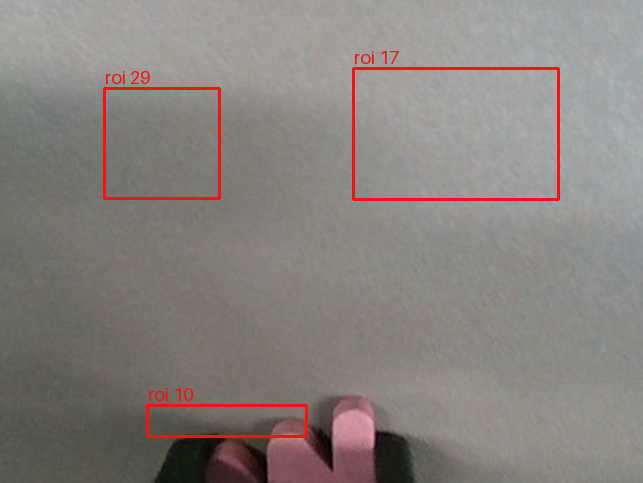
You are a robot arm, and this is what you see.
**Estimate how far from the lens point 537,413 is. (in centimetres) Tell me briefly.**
16 cm, roughly.

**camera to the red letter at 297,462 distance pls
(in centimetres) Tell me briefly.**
Depth: 15 cm.

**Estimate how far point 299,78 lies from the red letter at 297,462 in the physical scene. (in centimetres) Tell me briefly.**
Estimated: 8 cm.

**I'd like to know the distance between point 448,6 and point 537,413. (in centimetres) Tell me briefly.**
Around 9 cm, point to point.

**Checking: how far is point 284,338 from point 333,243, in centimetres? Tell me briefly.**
Around 2 cm.

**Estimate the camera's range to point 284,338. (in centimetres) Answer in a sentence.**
I'd say 16 cm.

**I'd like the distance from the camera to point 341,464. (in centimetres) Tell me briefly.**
About 15 cm.

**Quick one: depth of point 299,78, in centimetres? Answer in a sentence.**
The depth is 15 cm.

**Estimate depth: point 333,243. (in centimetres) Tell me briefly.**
Estimated at 15 cm.

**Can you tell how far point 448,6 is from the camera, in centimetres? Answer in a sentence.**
The depth is 15 cm.

